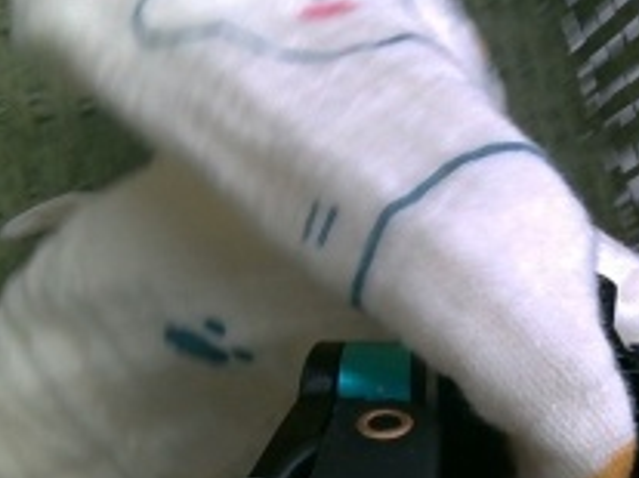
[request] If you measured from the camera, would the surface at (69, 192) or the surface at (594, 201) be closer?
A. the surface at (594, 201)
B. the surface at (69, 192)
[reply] B. the surface at (69, 192)
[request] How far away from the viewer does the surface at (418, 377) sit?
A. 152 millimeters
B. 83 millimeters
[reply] B. 83 millimeters
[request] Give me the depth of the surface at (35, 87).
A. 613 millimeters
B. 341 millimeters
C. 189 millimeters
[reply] C. 189 millimeters
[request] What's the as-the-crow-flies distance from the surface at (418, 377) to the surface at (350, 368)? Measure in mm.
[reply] 9 millimeters
